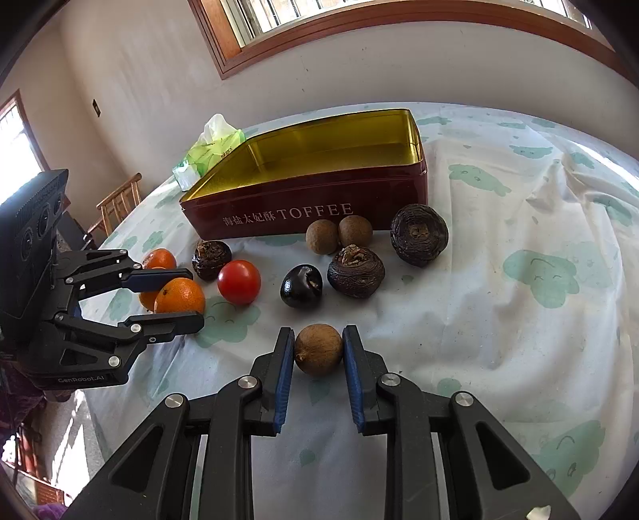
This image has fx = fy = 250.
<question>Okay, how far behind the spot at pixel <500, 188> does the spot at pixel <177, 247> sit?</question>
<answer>Something like 0.088 m.</answer>
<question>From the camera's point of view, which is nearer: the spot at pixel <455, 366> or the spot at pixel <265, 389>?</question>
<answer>The spot at pixel <265, 389> is in front.</answer>
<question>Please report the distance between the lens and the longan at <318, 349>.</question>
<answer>Estimated at 0.107 m.</answer>
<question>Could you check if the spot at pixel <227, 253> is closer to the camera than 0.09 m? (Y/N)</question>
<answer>N</answer>
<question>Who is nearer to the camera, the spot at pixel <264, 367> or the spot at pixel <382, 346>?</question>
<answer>Going with the spot at pixel <264, 367>.</answer>
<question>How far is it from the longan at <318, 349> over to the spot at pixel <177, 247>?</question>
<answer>That's roughly 0.237 m.</answer>
